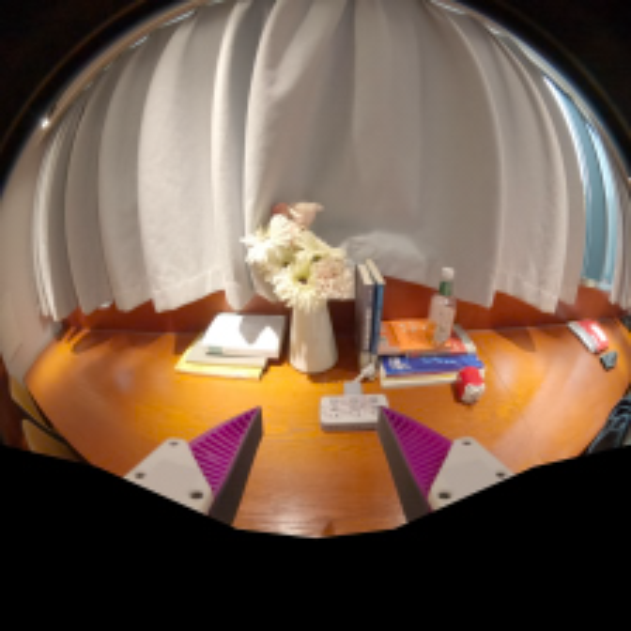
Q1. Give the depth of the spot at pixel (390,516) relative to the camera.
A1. 28.2 cm.

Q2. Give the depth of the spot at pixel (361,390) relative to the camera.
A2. 56.0 cm.

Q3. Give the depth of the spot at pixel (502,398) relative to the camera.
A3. 45.5 cm.

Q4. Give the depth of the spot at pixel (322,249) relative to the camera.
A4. 48.7 cm.

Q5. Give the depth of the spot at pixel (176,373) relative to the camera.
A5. 63.9 cm.

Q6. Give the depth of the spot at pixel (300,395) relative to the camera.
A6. 55.8 cm.

